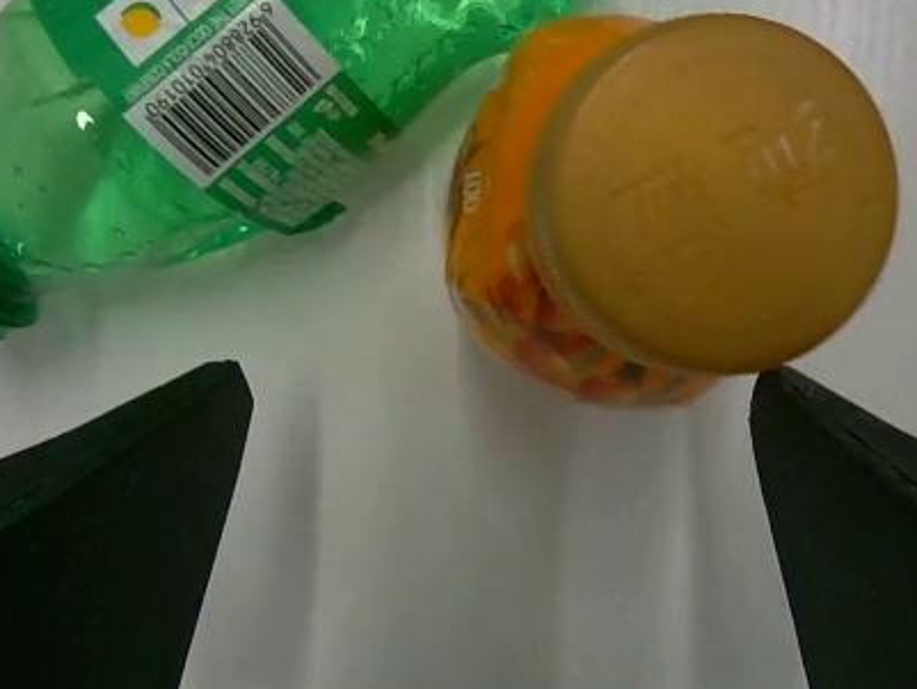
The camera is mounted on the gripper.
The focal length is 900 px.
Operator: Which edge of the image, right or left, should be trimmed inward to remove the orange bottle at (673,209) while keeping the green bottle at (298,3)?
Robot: Right
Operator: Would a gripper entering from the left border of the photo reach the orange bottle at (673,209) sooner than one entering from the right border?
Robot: No
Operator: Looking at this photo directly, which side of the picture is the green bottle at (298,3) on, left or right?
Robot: Left
